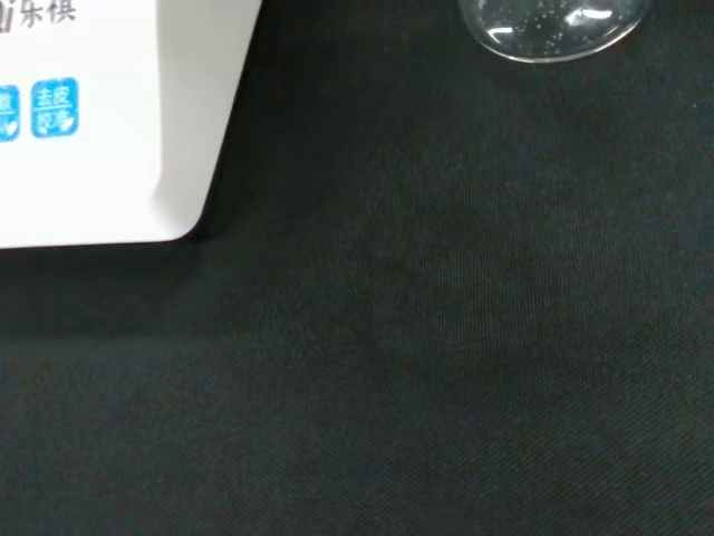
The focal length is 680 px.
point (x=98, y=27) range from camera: 150 millimeters
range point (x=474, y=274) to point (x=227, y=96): 78 millimeters
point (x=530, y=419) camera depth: 128 millimeters
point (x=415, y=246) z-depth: 154 millimeters
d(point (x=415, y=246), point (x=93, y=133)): 75 millimeters
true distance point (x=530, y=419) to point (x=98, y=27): 122 millimeters
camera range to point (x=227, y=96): 173 millimeters
